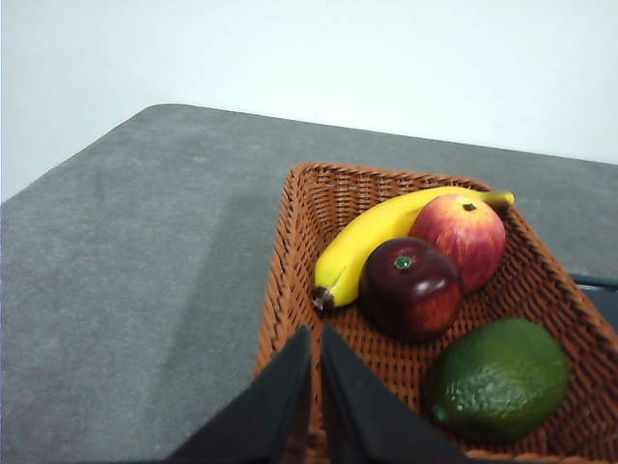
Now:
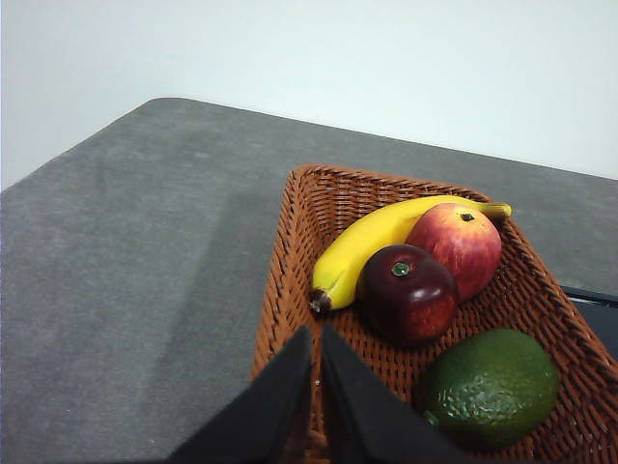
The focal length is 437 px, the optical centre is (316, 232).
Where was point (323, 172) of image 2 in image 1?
[321, 169]
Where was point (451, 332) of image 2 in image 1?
[457, 324]
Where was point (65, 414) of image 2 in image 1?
[68, 423]
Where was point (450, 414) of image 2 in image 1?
[459, 407]
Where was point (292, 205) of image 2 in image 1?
[291, 203]
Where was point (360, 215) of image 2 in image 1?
[361, 210]
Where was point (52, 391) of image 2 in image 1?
[55, 400]
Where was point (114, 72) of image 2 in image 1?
[110, 81]
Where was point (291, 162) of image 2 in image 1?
[290, 162]
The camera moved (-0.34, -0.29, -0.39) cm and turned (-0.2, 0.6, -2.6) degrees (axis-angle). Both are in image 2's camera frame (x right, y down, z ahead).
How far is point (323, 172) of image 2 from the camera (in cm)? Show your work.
In image 1: (321, 169)
Lens distortion: small
Without the rotation = (321, 169) rotated by (0.2, -0.6, 2.6) degrees = (319, 168)
Parallax in x = 319 − 323 = -4 px, too small to triangulate
Estimated depth ≈ 40.3 cm
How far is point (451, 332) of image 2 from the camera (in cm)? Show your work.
In image 1: (457, 324)
Lens distortion: small
Without the rotation = (457, 324) rotated by (0.2, -0.6, 2.6) degrees = (448, 328)
Parallax in y = 328 − 332 = -4 px, too small to triangulate
Estimated depth ≈ 32.5 cm
